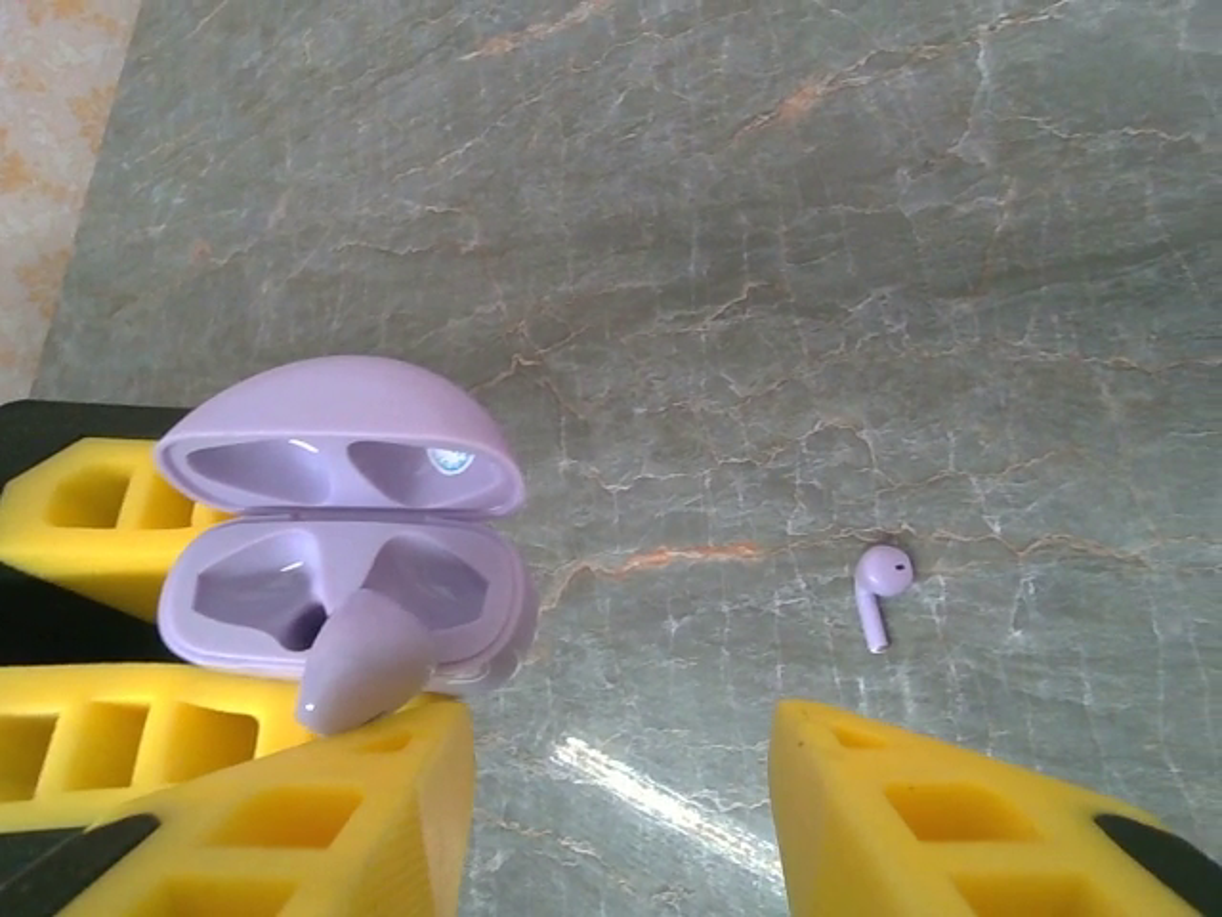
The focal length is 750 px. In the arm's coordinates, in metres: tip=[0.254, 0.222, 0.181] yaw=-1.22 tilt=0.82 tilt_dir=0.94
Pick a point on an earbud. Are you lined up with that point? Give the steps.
Earbud: pixel (884, 568)
Spot straight below the gripper: (890, 655)
Error right in the image ~ 0.002 m
Error up in the image ~ 0.027 m
Image right, in the arm's axes = (cos(yaw), sin(yaw)) = (cos(-1.22), sin(-1.22)) = (0.344, -0.939)
Image up, in the arm's axes = (-sin(yaw), cos(yaw)) = (0.939, 0.344)
Move = error right * image right + error up * image up = 0.002 * (0.344, -0.939) + 0.027 * (0.939, 0.344) = (0.026, 0.007) m
New position = tip + move = (0.254, 0.222) + (0.026, 0.007) = (0.280, 0.229) m
Length of the move = sqrt(0.026**2 + 0.007**2) = 0.027 m
Lined up (within 0.02 m)? 0.027 >= 0.02, so no
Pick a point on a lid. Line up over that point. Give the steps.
Lid: pixel (329, 430)
Spot straight below the gripper: (890, 655)
Error right in the image ~ -0.024 m
Error up in the image ~ 0.036 m
Image right, in the arm's axes = (cos(yaw), sin(yaw)) = (cos(-1.22), sin(-1.22)) = (0.344, -0.939)
Image up, in the arm's axes = (-sin(yaw), cos(yaw)) = (0.939, 0.344)
Move = error right * image right + error up * image up = -0.024 * (0.344, -0.939) + 0.036 * (0.939, 0.344) = (0.026, 0.035) m
New position = tip + move = (0.254, 0.222) + (0.026, 0.035) = (0.280, 0.257) m
Length of the move = sqrt(0.026**2 + 0.035**2) = 0.044 m
Lined up to begin with (within 0.02 m)? 0.044 >= 0.02, so no
